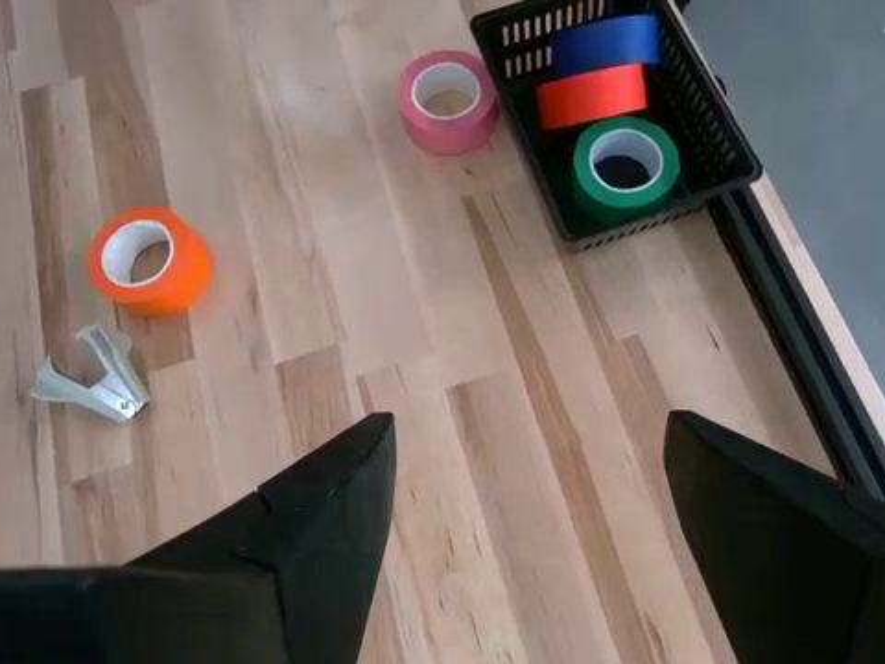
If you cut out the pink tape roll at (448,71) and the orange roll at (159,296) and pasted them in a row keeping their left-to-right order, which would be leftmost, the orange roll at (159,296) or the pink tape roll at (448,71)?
The orange roll
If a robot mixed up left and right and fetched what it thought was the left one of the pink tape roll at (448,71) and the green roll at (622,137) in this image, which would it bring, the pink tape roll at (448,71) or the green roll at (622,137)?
The green roll
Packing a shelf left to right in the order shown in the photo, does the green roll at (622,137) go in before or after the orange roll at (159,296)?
After
